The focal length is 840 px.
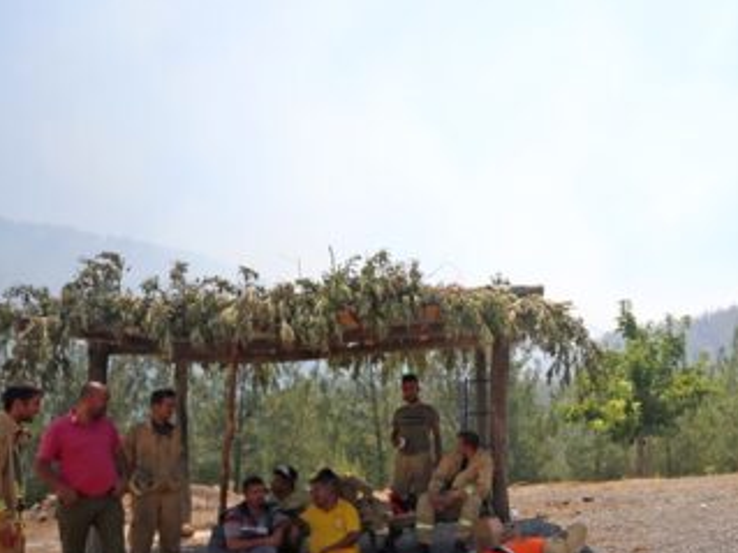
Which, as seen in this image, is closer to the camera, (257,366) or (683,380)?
(257,366)

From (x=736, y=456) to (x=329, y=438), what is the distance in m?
14.8

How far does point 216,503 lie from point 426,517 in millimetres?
10421

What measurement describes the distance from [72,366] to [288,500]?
243 cm

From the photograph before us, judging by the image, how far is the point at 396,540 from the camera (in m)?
8.56

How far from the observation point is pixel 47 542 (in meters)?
12.2

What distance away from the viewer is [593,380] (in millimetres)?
8891

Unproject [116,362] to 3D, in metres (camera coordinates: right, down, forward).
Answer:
(-9.52, 3.45, 36.19)

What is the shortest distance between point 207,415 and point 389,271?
1004 inches

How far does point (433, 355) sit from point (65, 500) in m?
4.51

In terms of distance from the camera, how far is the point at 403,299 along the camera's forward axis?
26.9 feet

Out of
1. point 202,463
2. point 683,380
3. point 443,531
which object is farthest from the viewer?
point 202,463

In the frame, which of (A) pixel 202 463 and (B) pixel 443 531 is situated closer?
(B) pixel 443 531

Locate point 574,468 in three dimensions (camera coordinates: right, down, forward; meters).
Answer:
(7.01, 6.61, 27.97)

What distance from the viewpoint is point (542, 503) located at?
12012mm

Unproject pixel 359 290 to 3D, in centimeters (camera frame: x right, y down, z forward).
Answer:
(-5, 14, 820)

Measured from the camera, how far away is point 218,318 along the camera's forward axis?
27.0 feet

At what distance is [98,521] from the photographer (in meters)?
6.97

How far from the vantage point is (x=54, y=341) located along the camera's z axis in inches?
323

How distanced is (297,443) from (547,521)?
2331 cm

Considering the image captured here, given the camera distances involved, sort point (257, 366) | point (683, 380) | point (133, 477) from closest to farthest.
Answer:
point (133, 477) < point (257, 366) < point (683, 380)

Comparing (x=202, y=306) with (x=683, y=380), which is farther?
(x=683, y=380)

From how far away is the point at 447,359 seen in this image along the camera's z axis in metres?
10.0
